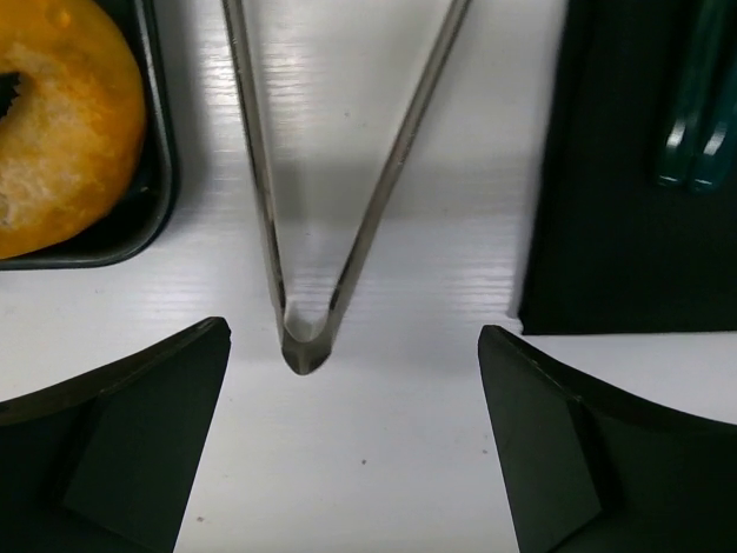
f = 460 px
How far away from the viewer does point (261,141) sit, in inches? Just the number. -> 7.0
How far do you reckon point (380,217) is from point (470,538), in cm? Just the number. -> 20.5
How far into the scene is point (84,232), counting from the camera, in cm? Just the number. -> 17.2
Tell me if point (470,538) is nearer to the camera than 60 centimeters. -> Yes
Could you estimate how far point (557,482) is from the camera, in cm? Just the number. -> 8.6
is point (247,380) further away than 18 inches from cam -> No
